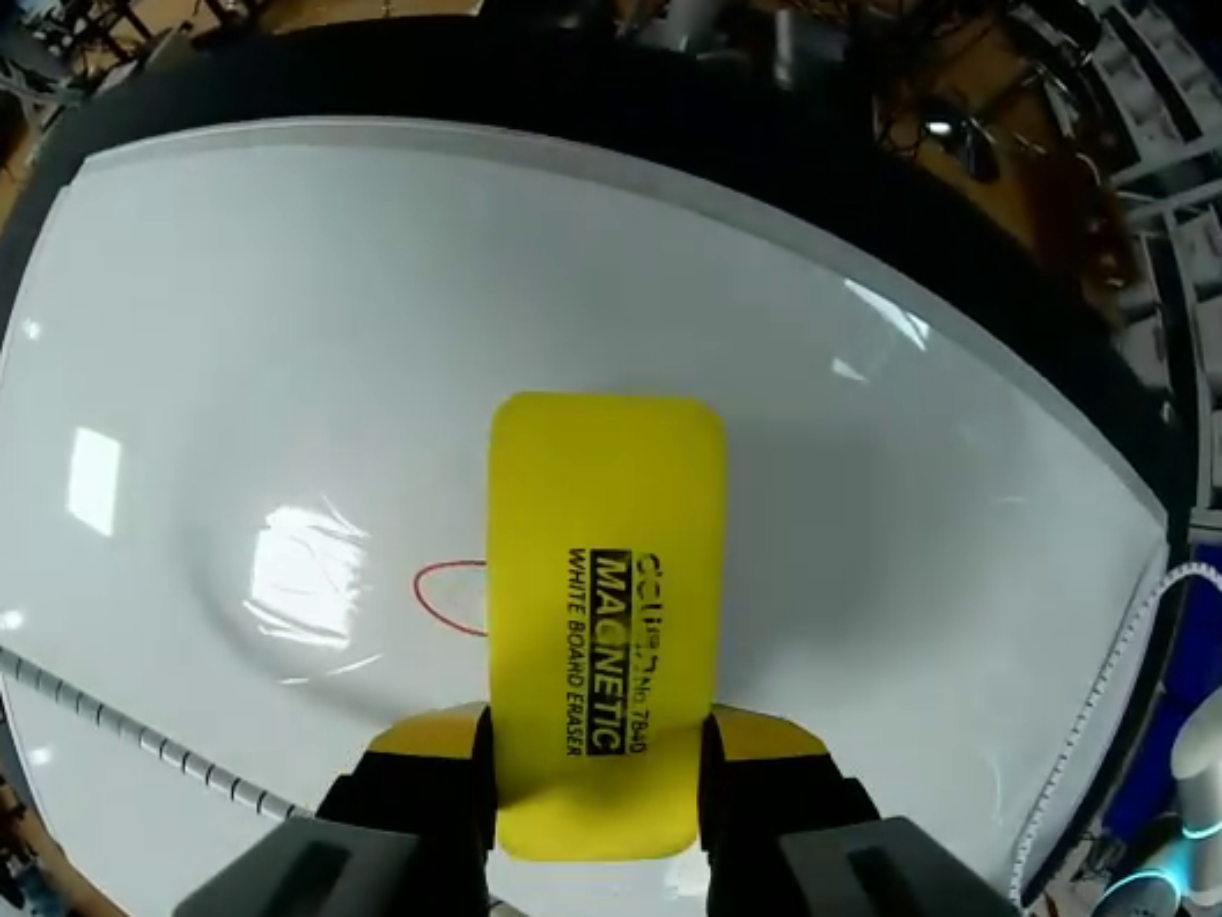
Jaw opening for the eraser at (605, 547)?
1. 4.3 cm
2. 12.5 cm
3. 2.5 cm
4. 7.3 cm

1.

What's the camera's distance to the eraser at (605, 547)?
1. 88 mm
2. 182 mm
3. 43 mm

1.

